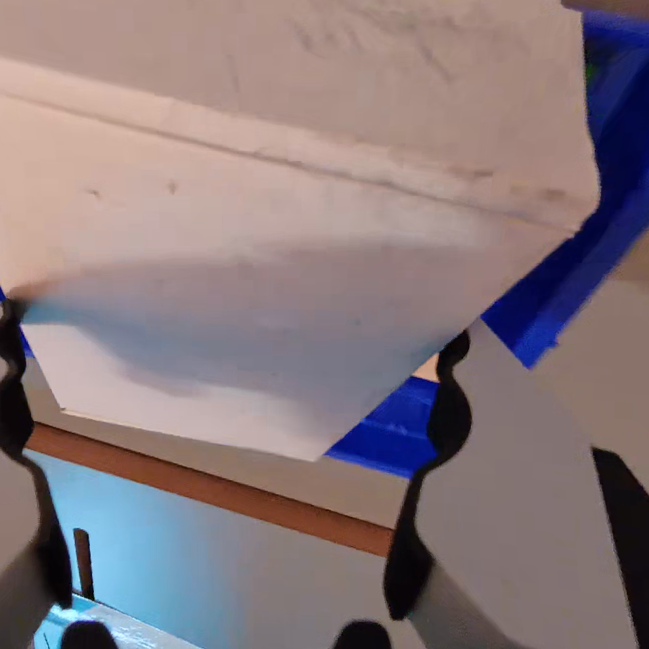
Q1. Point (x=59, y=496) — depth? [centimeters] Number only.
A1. 53.4

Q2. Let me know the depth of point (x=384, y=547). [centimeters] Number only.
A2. 51.9

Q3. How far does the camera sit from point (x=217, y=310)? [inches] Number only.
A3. 4.6

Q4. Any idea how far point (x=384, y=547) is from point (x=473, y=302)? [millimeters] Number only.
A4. 467

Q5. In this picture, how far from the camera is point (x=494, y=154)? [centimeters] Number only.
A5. 8.5

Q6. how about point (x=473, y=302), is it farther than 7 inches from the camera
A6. No.

